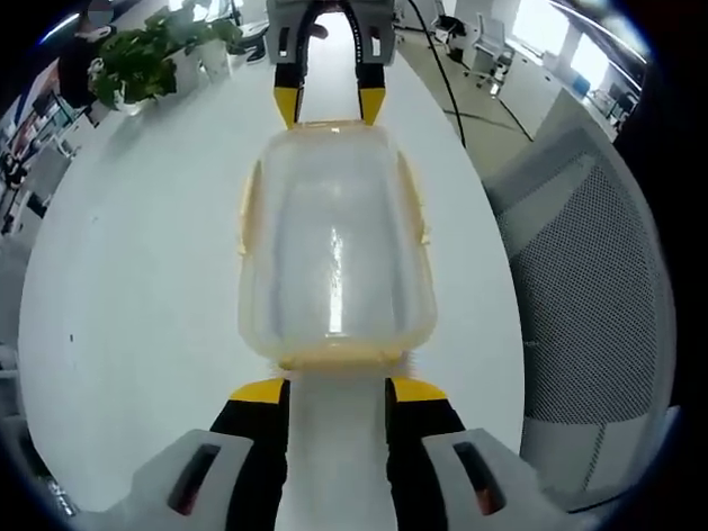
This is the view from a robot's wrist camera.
distance camera the spot at (481, 323)
(A) 0.327m
(B) 0.195m
B
Compute the depth of the spot at (487, 221) in camera coordinates.
(A) 0.238m
(B) 0.050m
(C) 0.109m
(D) 0.521m
A
the spot at (331, 93) vs the spot at (541, 323), which is further away
(A) the spot at (331, 93)
(B) the spot at (541, 323)
A
What's the straight distance from the spot at (420, 294) over to the spot at (329, 285)?
(A) 0.046m
(B) 0.080m
B
dist the spot at (487, 221) to the spot at (481, 323)?
(A) 0.118m
(B) 0.500m
(C) 0.243m
(D) 0.057m
A
